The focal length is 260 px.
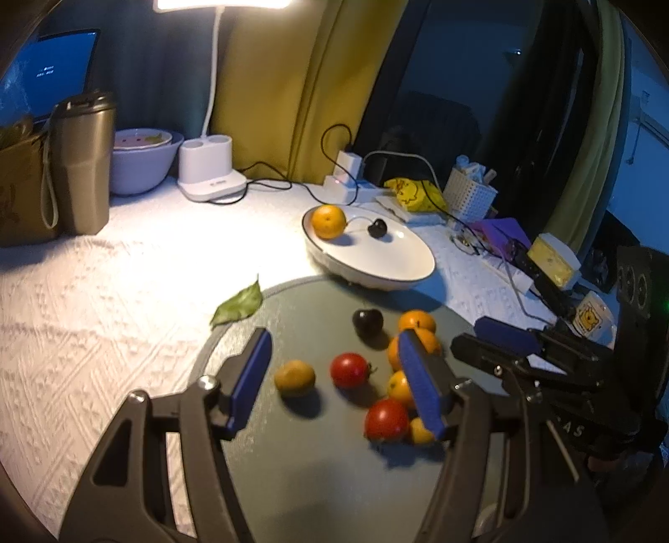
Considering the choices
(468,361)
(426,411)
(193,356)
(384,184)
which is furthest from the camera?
(384,184)

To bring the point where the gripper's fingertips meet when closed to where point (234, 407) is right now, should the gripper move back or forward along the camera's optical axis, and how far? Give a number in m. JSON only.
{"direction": "back", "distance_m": 0.063}

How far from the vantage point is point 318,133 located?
0.424 meters

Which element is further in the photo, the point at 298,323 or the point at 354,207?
the point at 354,207

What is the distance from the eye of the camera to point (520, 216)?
2.919 feet

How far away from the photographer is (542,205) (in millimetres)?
773

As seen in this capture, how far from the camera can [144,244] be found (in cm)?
22.7

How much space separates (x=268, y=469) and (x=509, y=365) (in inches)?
6.12

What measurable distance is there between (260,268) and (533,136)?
1171 millimetres

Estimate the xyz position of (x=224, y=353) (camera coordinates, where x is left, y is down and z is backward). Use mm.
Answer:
(81, 62, -172)

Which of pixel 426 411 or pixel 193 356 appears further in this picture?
pixel 193 356

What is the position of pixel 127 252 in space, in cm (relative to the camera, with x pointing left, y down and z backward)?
(22.0, -1.9, -20.9)

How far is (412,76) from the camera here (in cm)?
45.2

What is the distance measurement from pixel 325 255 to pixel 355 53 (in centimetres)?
35.5

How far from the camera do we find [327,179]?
1.599ft

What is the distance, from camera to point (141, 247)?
0.222 m

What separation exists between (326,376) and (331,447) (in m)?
0.057

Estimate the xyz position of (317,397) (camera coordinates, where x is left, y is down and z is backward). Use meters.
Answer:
(0.011, 0.091, -0.169)

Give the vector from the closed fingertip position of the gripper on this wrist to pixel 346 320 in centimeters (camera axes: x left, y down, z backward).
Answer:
(-1.3, 1.3, -10.5)

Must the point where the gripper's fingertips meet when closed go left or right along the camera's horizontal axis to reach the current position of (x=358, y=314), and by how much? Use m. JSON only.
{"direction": "right", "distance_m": 0.022}

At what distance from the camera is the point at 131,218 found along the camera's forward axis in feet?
0.824

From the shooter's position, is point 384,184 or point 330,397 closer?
point 330,397

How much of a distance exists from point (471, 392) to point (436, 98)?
0.713 meters

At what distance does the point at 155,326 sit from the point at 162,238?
12.5 cm

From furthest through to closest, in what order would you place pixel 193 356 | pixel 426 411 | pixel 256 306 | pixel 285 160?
pixel 285 160 > pixel 256 306 > pixel 193 356 > pixel 426 411

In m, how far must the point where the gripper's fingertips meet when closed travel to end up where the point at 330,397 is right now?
0.071

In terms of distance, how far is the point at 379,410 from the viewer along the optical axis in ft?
0.487
